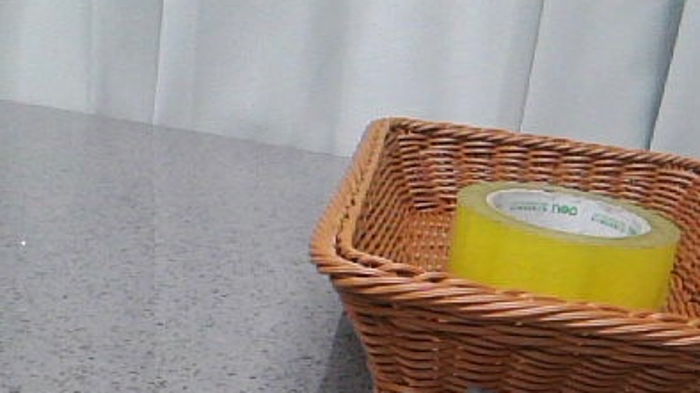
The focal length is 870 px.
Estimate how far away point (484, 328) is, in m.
0.298
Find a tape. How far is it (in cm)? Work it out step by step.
Pixel: (546, 240)
Edge pixels: (453, 224), (672, 262)
Apparent size = √((672 - 453)² + (262 - 224)²) = 222 px
True size ≈ 10.5 cm
Depth = focal length · true size / apparent size = 870 · 10.5 / 222 = 41.1 cm
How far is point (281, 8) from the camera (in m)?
0.730
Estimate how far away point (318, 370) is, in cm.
36.9
